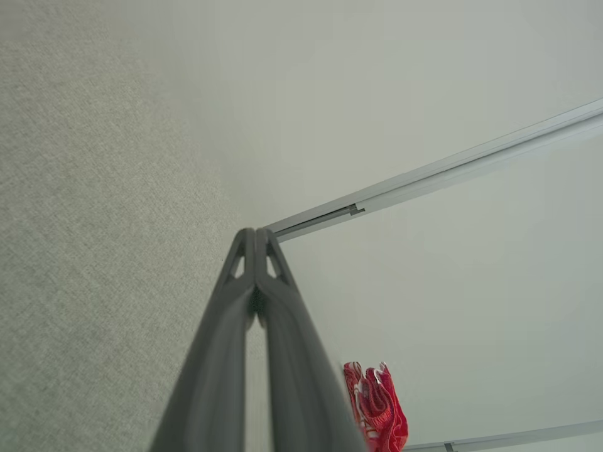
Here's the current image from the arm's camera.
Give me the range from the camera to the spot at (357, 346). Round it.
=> Somewhere near 1.03 metres.
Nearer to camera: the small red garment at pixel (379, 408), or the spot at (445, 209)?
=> The small red garment at pixel (379, 408) is the nearer one.
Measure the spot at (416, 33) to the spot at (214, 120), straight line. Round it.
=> Estimated: 0.44 metres.
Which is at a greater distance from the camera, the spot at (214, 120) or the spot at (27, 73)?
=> The spot at (214, 120) is further away.
